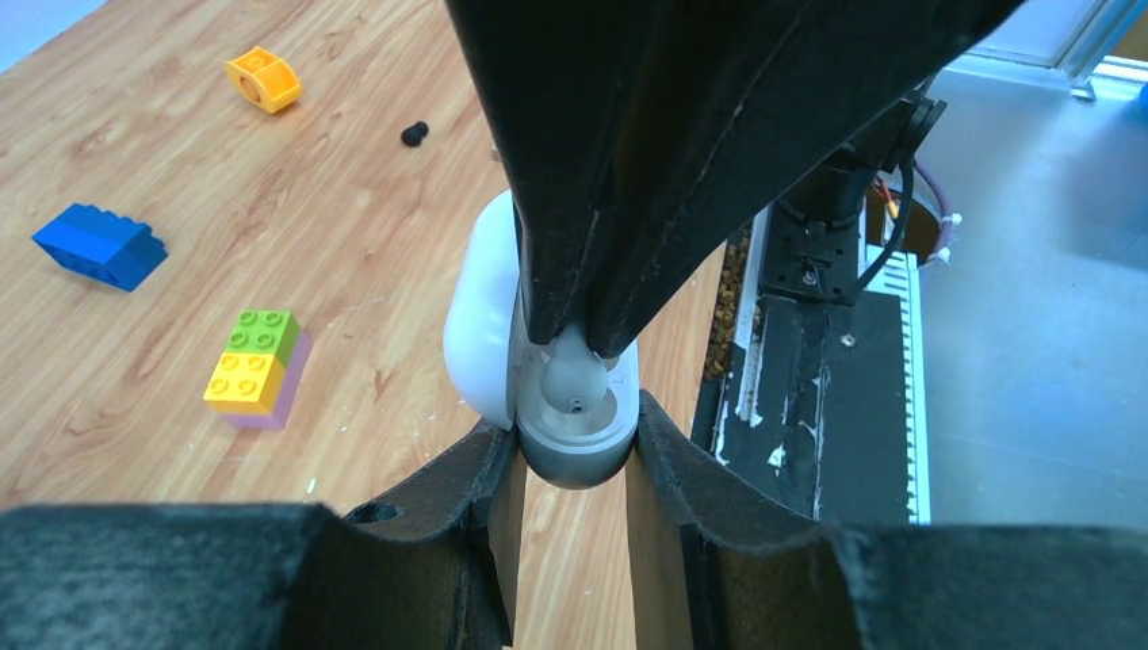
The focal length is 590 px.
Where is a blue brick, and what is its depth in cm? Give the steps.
Pixel: (106, 247)
Edge pixels: (88, 277), (111, 213)
Apparent size = √((111 - 88)² + (277 - 213)²) = 68 px
Actual size ≈ 4.8 cm
Depth = focal length × actual size / apparent size = 590 × 4.8 / 68 = 41.6 cm
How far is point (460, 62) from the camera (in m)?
0.59
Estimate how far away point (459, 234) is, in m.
0.46
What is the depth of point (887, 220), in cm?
48.2
